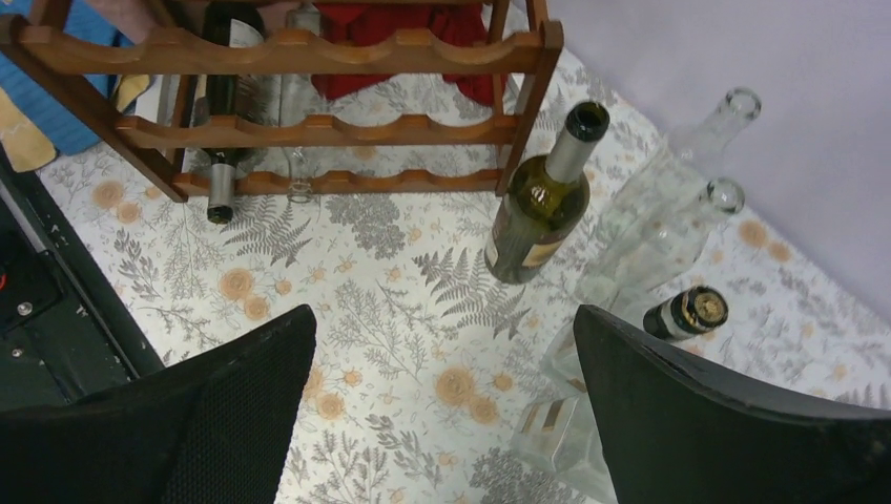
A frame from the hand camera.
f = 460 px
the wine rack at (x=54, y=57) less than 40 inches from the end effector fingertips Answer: Yes
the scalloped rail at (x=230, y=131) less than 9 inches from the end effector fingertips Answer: No
